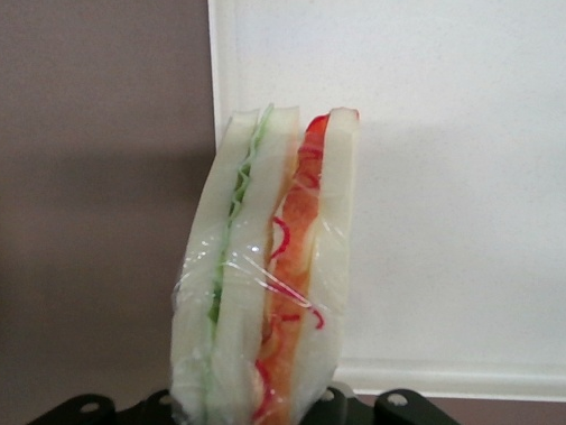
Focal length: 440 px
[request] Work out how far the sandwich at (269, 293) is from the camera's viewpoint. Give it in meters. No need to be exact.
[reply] ~0.11 meters.
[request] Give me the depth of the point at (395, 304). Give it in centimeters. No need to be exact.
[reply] ~25 centimeters.
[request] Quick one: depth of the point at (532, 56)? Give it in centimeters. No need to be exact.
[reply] ~21 centimeters.
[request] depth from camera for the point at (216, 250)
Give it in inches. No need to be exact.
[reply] ~5 inches.
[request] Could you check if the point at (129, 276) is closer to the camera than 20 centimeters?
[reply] No.
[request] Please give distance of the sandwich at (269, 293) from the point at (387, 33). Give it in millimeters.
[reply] ~158 millimeters.
